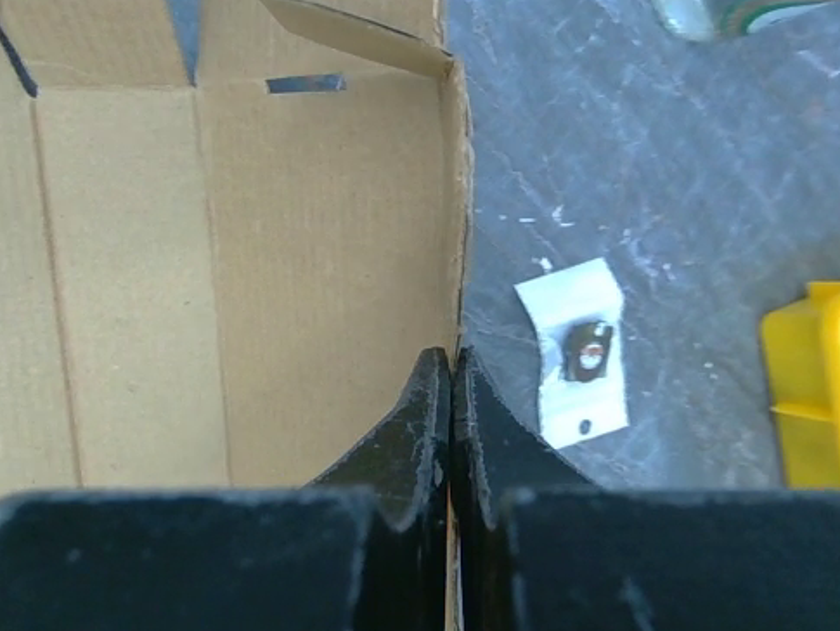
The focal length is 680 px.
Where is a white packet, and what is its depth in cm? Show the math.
Pixel: (574, 307)
Edge pixels: (566, 271), (594, 437)
Span in pixels = sqrt((594 - 566)^2 + (437 - 271)^2) = 168 px
True span ≈ 8.3 cm
Depth = focal length * true span / span in pixels = 680 * 8.3 / 168 = 33.6 cm
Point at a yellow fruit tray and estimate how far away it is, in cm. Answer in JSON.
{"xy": [813, 347], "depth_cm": 34.6}
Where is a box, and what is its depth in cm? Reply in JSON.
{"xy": [180, 283], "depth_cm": 18.3}
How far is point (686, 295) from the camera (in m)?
0.36
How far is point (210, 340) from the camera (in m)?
0.19
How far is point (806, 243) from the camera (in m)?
0.40
